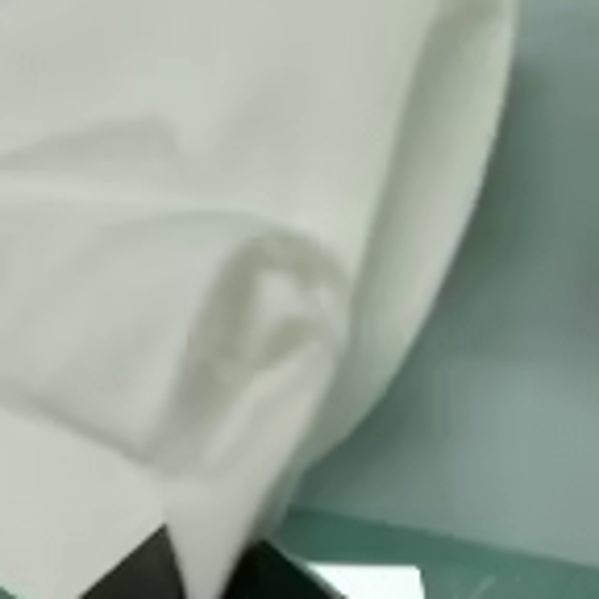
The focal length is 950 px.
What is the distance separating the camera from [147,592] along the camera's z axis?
147mm

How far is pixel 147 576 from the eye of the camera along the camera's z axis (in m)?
0.15

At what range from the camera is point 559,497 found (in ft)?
0.64

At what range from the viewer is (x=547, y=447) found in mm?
191

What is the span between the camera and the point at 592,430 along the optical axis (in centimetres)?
18.4
